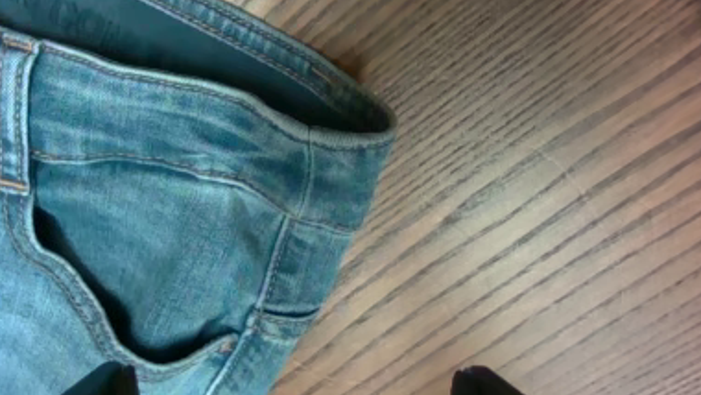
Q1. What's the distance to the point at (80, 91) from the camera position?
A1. 16.5cm.

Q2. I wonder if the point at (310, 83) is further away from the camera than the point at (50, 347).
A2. No.

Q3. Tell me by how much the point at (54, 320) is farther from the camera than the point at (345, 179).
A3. 4.6cm.

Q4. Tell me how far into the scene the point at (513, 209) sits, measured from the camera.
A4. 20.8cm.

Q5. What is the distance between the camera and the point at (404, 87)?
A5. 18.7cm.

